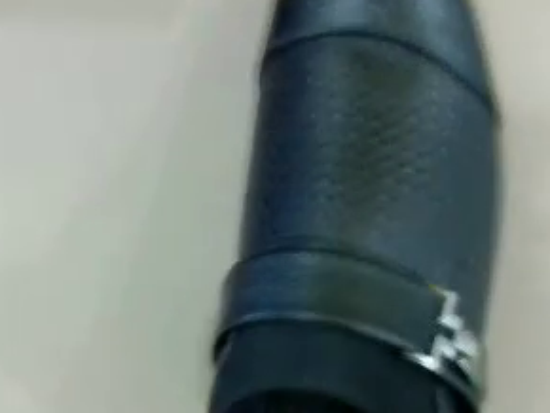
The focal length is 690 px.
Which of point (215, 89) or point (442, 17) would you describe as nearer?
point (442, 17)

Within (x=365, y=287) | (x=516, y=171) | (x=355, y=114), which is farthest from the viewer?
(x=516, y=171)

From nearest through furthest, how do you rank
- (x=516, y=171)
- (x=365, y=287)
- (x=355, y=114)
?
(x=365, y=287)
(x=355, y=114)
(x=516, y=171)

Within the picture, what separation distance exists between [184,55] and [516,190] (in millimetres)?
139

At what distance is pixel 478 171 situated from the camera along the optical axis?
213 millimetres

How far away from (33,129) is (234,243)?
0.101 m

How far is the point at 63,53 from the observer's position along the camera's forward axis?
28.1 cm

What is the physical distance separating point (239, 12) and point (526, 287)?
0.153 meters

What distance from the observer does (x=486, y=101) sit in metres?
0.225

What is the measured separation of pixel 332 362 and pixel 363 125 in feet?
0.230

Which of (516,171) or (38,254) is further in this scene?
(38,254)

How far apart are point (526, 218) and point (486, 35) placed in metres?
0.070

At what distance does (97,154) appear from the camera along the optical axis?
280 millimetres

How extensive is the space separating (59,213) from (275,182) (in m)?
0.122

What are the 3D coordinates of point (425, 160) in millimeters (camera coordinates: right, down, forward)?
(45, -14, 201)

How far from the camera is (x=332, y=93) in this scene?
0.682 ft

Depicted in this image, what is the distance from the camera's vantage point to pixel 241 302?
0.190 meters

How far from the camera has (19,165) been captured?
0.287m

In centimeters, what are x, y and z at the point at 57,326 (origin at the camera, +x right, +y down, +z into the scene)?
(-9.4, 5.2, 28.8)

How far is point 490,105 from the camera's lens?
0.749ft

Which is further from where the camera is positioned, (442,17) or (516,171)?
(516,171)

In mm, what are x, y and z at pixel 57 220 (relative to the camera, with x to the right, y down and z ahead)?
(-92, 5, 285)

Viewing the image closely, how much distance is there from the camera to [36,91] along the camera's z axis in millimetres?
284
